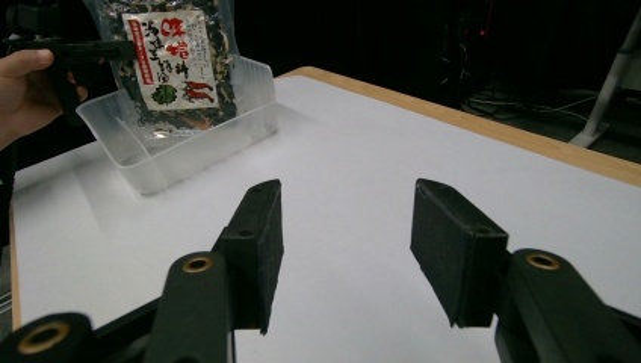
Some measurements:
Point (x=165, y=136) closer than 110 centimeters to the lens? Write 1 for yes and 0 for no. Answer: 1
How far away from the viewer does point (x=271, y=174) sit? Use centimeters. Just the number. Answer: 40.4
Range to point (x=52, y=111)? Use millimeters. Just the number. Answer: 441
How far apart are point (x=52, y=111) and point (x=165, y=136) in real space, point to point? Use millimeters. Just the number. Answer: 150
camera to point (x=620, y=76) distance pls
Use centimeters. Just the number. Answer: 123.1
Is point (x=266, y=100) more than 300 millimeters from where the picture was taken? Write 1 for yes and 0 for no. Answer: 1
